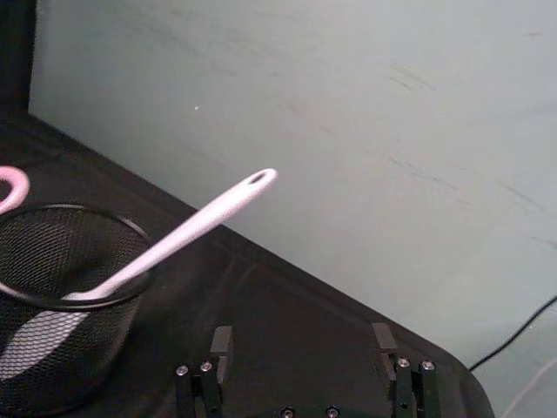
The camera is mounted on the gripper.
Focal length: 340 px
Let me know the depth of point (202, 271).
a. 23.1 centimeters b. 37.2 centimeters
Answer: b
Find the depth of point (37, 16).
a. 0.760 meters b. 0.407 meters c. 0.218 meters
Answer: a
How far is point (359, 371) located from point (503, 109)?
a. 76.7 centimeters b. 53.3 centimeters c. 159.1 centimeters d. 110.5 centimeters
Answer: b
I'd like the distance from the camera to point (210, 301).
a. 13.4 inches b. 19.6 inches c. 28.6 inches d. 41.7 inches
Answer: a
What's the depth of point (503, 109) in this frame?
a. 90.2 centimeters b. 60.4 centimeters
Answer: b
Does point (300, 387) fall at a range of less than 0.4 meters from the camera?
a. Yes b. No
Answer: a
